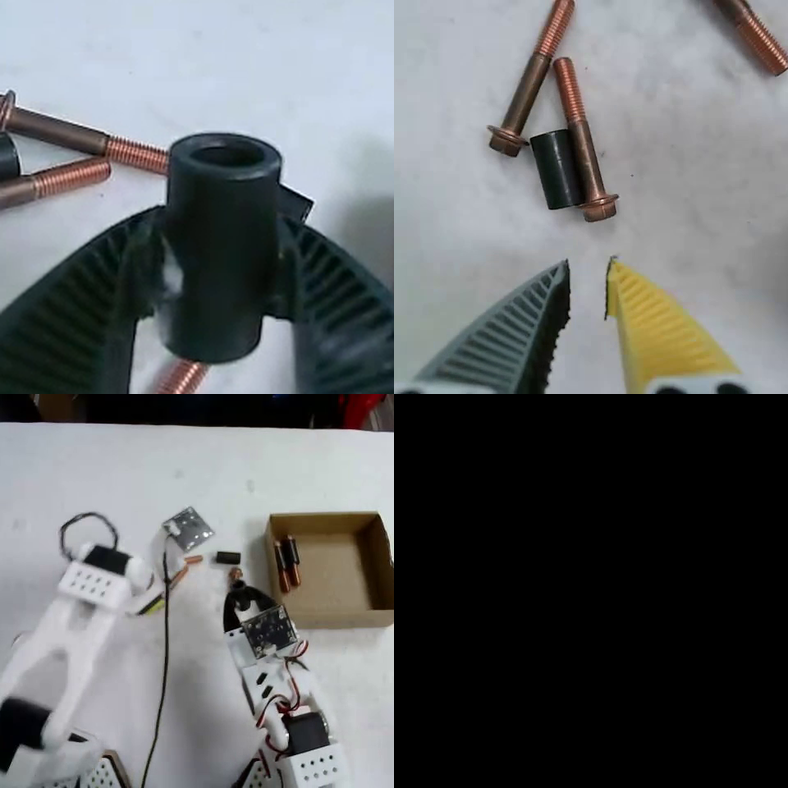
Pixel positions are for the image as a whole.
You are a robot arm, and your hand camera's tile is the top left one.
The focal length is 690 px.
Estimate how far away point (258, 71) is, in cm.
31.7
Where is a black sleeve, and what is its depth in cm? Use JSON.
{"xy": [224, 203], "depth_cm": 11.6}
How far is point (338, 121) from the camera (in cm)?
30.6
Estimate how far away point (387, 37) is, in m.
0.360
